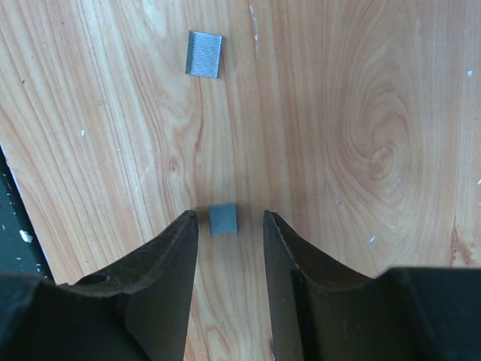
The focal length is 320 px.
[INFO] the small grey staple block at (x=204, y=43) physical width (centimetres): 1.3
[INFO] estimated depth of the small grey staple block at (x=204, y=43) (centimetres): 12.6
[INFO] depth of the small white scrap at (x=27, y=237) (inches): 6.1
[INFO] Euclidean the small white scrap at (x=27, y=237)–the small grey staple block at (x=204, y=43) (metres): 0.123
